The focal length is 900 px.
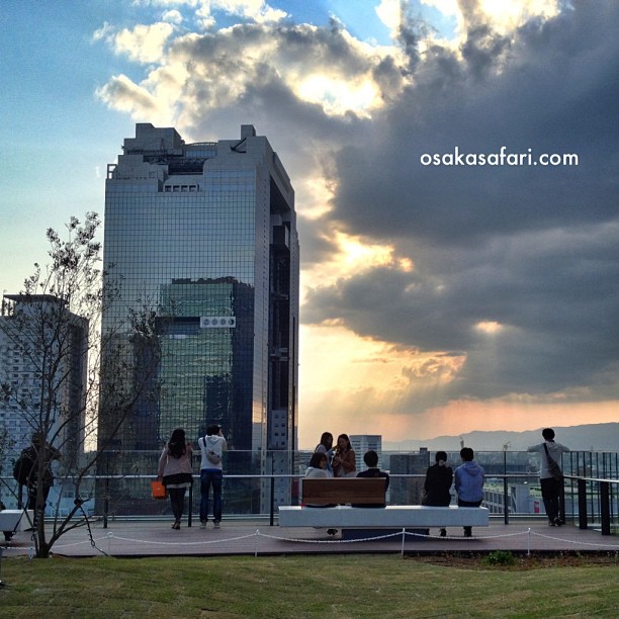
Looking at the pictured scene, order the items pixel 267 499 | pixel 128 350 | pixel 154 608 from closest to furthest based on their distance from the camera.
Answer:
pixel 154 608
pixel 128 350
pixel 267 499

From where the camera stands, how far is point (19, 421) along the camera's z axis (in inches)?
528

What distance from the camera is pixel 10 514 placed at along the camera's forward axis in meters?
13.7

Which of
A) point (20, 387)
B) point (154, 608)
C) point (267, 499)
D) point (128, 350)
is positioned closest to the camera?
point (154, 608)

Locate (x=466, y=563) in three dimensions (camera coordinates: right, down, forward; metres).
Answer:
(2.14, 3.46, 12.18)

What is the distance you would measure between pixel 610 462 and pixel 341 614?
923 cm

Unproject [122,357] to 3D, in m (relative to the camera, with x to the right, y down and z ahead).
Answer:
(-2.73, 0.70, 13.13)

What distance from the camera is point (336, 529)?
46.9 ft

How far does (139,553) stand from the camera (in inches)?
496

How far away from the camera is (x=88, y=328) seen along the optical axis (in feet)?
39.4

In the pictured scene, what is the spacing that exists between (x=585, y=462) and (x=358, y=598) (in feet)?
27.0

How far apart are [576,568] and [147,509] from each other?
9.16 m

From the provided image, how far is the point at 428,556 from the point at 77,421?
5350mm

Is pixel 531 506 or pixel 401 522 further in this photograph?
pixel 531 506

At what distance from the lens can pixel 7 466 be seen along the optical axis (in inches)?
679

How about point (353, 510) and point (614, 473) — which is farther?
point (614, 473)

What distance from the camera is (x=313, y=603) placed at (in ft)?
30.8

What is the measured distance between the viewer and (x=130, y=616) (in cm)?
801

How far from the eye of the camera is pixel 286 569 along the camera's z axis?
36.2 feet

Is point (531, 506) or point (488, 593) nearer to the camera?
point (488, 593)

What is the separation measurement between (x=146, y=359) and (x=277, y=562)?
354 centimetres

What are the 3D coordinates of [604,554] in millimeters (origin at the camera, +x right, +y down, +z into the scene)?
(4242, 3529, 12898)

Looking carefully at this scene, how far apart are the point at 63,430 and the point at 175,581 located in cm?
418
